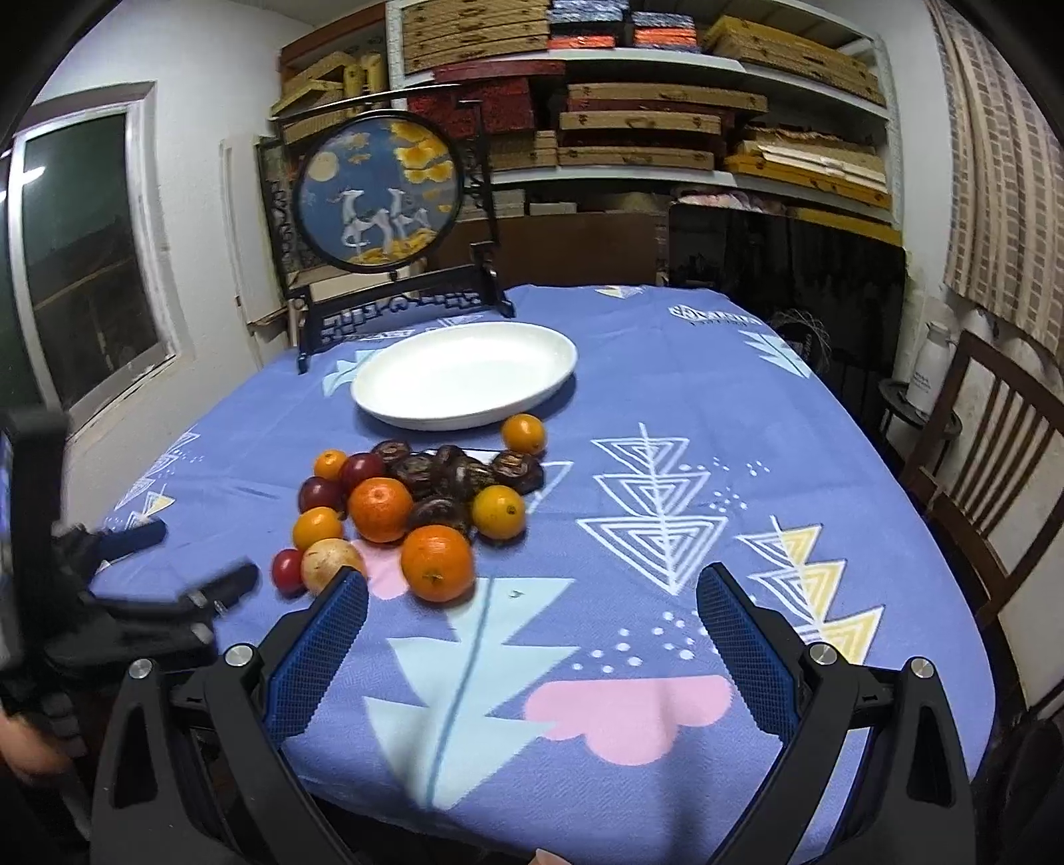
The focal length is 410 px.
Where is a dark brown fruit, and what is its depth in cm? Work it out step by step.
Position in the image: (515, 470)
Endpoints: (494, 458), (543, 483)
Size in pixels = √((543 - 494)² + (483 - 458)²) = 55 px
Actual size ≈ 4.2 cm
Distance from the camera = focal length · actual size / size in pixels = 410 · 4.2 / 55 = 31.3 cm
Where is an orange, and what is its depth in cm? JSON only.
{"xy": [437, 557], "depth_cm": 21.7}
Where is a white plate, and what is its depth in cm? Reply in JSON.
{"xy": [459, 376], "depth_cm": 48.6}
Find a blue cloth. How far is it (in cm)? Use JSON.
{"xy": [570, 713], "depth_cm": 16.0}
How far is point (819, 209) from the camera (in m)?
1.041
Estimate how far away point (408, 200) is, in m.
0.590
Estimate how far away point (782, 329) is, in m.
1.191
